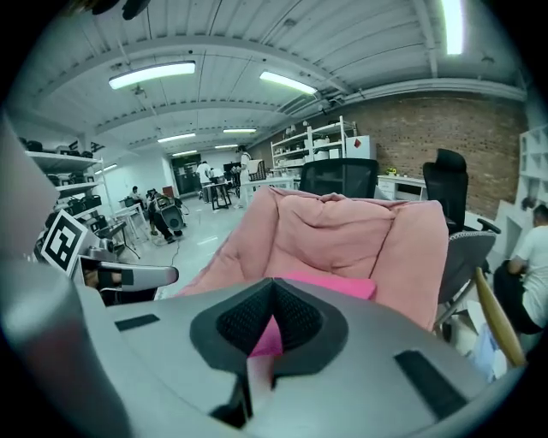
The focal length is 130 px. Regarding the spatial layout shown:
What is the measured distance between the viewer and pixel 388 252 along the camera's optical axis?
0.789ft

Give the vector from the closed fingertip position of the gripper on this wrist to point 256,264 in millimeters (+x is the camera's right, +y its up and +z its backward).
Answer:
(-64, -132, -363)

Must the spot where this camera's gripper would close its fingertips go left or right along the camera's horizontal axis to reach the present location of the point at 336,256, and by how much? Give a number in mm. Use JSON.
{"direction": "right", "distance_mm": 177}

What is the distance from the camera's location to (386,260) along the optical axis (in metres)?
0.237

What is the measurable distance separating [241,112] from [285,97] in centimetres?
146.3

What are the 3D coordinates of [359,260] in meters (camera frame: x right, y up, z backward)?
(0.223, -0.119, -0.299)

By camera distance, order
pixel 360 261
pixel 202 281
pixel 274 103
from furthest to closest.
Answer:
pixel 274 103, pixel 202 281, pixel 360 261

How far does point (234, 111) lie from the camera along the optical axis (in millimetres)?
3158

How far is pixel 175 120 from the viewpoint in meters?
2.644

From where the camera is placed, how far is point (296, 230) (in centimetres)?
41.5

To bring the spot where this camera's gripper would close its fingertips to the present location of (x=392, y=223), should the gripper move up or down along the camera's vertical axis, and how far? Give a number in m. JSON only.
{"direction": "up", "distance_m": 0.034}

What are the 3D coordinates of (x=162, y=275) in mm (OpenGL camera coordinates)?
(-144, -76, -124)

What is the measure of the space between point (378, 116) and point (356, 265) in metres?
3.434

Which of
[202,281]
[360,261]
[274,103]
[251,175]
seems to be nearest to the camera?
[360,261]

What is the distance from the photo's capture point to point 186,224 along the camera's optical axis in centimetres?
273.0

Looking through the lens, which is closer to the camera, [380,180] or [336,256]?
[336,256]

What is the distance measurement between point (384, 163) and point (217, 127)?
5443 mm

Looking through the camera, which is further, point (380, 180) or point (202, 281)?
point (380, 180)

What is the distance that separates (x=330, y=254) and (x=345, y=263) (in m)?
0.049

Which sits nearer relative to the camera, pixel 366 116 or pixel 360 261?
pixel 360 261

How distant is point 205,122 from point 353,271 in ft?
17.089

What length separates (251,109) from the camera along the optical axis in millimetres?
2906

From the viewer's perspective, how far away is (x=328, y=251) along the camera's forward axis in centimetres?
34.7

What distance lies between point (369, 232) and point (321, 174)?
583 mm

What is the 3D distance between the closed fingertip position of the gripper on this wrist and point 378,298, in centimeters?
28.1

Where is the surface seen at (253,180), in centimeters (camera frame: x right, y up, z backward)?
(-33.8, 55.7, -199.0)

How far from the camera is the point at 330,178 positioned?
738 millimetres
